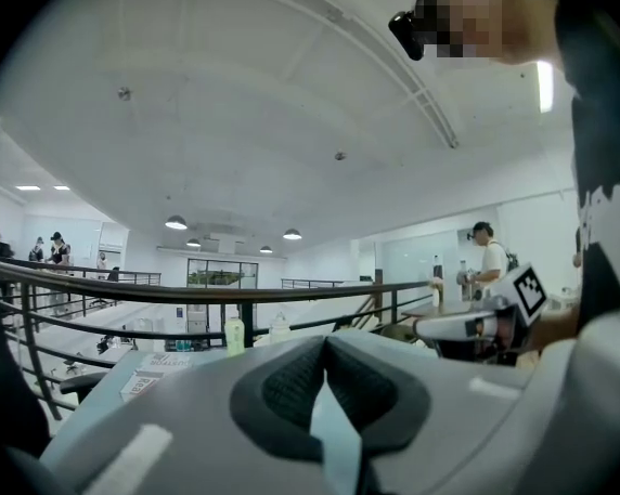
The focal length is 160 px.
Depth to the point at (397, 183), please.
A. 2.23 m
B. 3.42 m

B.

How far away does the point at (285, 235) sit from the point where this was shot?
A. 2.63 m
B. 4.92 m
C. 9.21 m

B.

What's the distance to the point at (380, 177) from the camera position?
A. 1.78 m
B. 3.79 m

B.

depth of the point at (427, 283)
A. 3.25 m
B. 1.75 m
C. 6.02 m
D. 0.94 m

B.

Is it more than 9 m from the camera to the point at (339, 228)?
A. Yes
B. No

B.

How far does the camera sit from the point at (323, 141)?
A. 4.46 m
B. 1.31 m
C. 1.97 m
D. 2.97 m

D.

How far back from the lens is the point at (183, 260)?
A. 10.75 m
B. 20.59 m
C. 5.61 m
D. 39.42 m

C.

